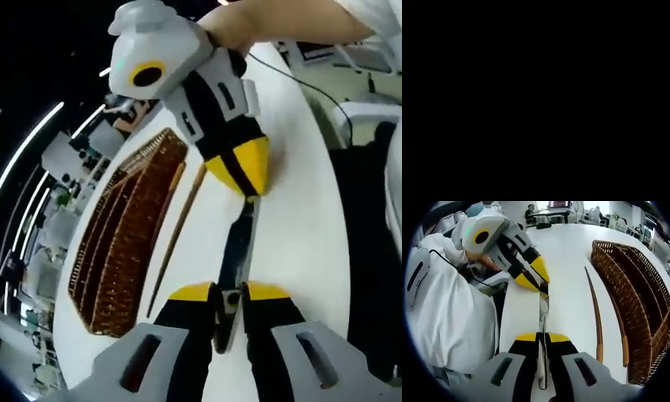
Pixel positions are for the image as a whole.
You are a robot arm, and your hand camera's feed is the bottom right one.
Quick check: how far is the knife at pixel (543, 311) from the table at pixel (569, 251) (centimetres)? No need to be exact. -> Straight line: 20 centimetres.
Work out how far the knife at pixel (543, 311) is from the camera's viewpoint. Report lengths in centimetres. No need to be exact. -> Its depth is about 14 centimetres.
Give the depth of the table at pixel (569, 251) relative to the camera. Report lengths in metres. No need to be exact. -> 0.23 metres.
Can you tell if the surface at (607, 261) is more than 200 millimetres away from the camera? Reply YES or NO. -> NO
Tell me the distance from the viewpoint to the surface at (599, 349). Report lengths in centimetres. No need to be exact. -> It's about 9 centimetres away.
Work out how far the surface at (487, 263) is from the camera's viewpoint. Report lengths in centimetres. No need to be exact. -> It's 55 centimetres away.
